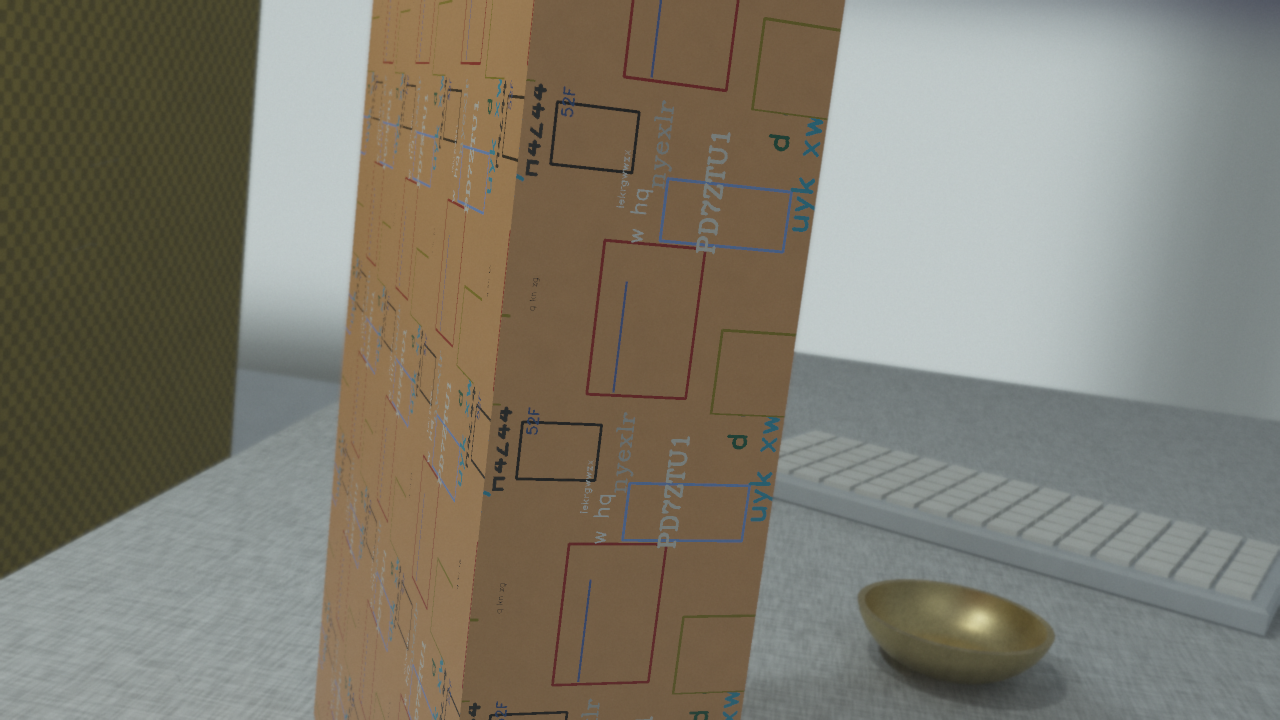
Depth estimate for the point at x=997, y=485, please. (in cm) A rough figure will do.
78
Depth estimate for the point at x=688, y=431, please. (in cm) A rough figure will do.
23
Estimate depth: the point at x=342, y=392. (in cm) A rough figure will do.
40
Give me the depth of the bowl at x=954, y=627. (in cm) A rough figure will do.
56
In this image, which is closer: the keyboard at x=1037, y=529 or the point at x=680, y=482?
point at x=680, y=482
